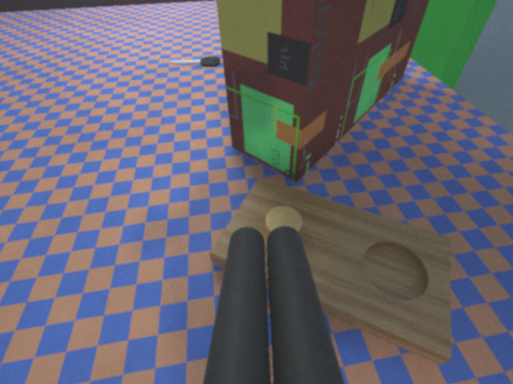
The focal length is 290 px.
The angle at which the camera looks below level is 48 deg.
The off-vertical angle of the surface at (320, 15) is 0 deg.
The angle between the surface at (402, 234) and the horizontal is 0 deg.
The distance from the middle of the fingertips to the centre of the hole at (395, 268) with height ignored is 5.9cm.
